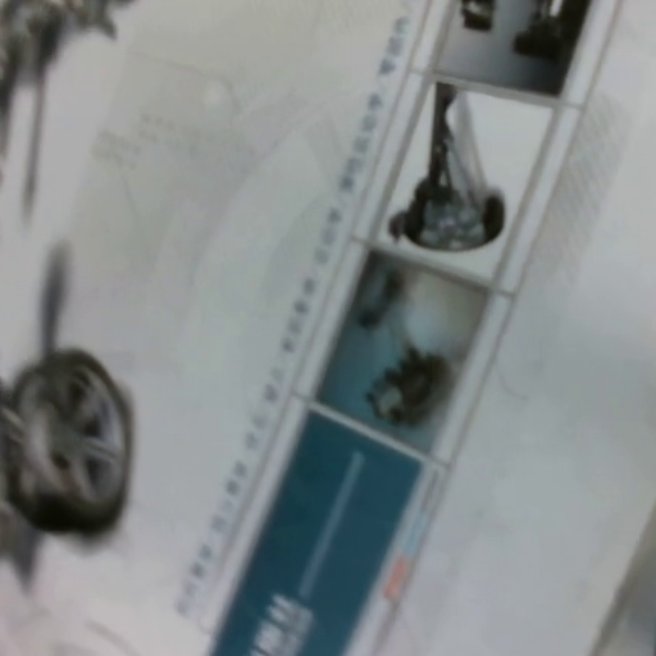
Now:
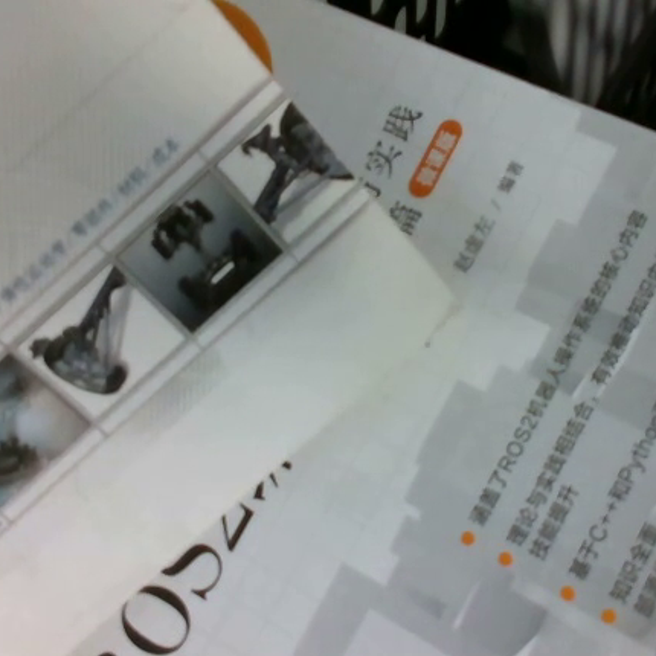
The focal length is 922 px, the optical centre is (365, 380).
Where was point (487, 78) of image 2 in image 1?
out of view
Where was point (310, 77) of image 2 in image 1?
out of view
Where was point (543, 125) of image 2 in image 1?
out of view
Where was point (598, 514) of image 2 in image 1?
out of view
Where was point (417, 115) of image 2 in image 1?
out of view
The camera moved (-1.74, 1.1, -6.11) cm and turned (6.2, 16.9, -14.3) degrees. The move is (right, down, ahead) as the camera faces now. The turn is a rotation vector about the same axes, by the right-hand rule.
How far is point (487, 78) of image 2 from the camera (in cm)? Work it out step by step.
Same point in image 1: out of view, so can't triangulate
Estimated depth: about 20.8 cm
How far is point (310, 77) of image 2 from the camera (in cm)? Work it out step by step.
Same point in image 1: out of view, so can't triangulate
Estimated depth: about 21.8 cm
